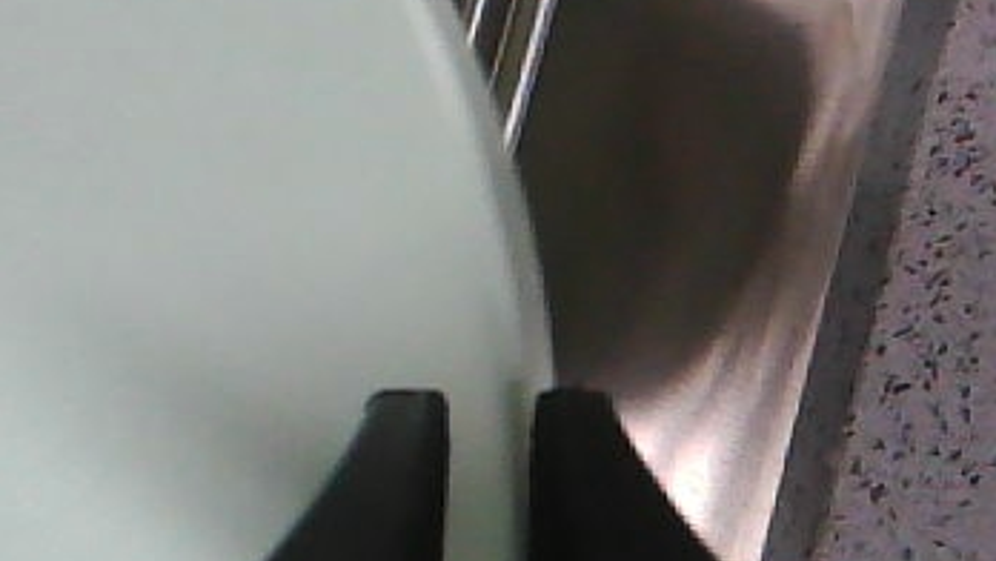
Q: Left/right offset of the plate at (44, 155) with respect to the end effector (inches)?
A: Left by 2.0in
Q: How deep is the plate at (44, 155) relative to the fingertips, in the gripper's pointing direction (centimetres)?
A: Approx. 5.2cm
